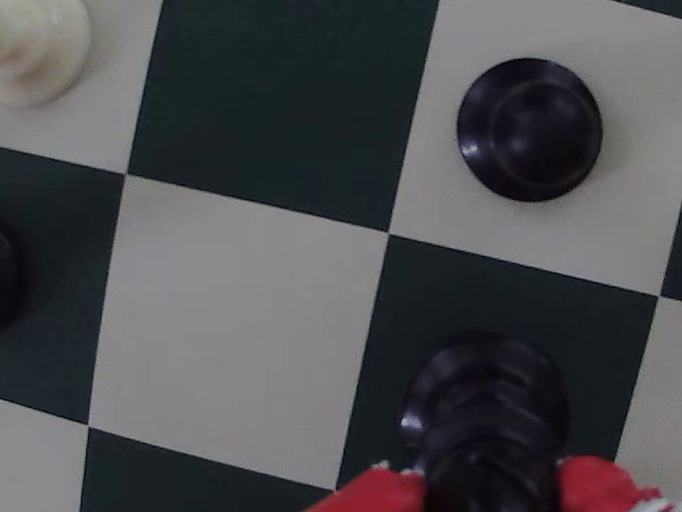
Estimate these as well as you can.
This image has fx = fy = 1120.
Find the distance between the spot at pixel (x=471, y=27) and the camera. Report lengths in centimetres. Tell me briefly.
From the viewpoint of this photo, the spot at pixel (x=471, y=27) is 14.3cm away.
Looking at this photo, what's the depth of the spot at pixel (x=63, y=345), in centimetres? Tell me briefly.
The depth of the spot at pixel (x=63, y=345) is 15.5cm.
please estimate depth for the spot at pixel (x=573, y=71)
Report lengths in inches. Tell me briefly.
The spot at pixel (x=573, y=71) is at a depth of 5.5in.
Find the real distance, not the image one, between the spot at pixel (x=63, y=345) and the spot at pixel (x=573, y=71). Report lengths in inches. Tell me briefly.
The Euclidean distance from the spot at pixel (x=63, y=345) to the spot at pixel (x=573, y=71) measures 3.2in.
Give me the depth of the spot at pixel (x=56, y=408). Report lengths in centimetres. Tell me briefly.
From the viewpoint of this photo, the spot at pixel (x=56, y=408) is 15.7cm away.
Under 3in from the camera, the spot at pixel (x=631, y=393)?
No.
